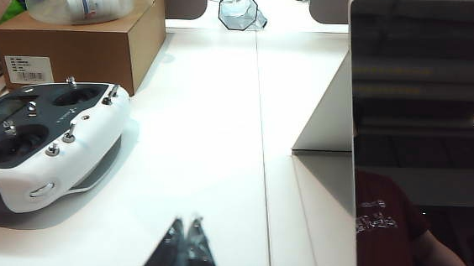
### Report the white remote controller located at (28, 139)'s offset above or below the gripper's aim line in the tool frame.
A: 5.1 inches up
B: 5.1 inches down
B

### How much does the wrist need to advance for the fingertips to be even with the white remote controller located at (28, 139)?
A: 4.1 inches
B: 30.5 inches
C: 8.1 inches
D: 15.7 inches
C

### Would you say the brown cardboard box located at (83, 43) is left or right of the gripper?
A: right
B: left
B

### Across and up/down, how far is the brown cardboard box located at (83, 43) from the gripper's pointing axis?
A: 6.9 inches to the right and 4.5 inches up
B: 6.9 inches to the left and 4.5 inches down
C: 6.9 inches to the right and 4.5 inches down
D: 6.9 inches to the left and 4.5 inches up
B

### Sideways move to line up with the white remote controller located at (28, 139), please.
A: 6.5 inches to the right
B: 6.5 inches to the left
B

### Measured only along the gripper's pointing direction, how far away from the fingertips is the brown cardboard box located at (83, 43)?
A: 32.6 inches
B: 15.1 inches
B

